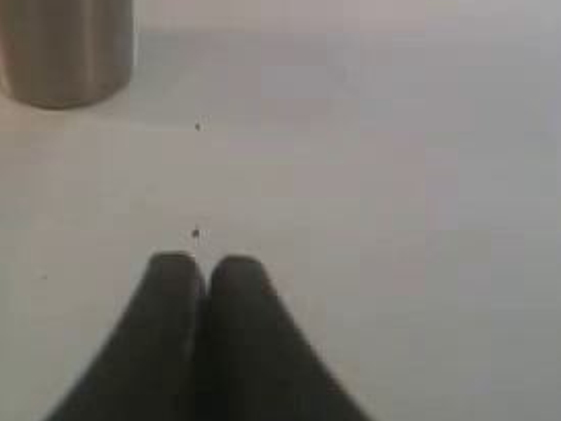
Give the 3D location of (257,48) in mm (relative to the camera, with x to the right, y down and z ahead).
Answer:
(-9, -70, 437)

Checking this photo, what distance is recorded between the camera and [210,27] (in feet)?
1.47

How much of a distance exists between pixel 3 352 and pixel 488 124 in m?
0.20

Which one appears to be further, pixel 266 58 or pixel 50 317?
pixel 266 58

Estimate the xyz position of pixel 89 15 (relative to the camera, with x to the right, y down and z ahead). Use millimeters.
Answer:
(-71, -72, 368)

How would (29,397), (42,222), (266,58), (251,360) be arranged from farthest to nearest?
(266,58) → (42,222) → (29,397) → (251,360)

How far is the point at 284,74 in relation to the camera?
42.1 centimetres

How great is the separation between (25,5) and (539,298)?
0.20 m

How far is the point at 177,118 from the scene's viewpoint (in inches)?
15.66

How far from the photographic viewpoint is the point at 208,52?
43.3 cm

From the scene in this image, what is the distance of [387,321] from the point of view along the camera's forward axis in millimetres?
325

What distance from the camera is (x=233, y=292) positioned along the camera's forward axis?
0.364 feet

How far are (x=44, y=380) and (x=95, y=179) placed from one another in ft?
0.30

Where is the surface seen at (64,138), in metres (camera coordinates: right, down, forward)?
(-0.083, -0.027, 0.386)

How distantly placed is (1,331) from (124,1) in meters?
0.14

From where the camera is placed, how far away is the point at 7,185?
0.36 m

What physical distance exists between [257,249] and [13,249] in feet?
0.27

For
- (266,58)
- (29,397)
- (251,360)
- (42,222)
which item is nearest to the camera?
(251,360)

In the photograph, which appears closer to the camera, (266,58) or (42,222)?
(42,222)

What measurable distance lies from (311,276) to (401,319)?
32 mm

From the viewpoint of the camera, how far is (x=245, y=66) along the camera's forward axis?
0.43 meters

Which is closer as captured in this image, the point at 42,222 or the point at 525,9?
the point at 42,222

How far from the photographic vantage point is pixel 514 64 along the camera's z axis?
43.2 centimetres
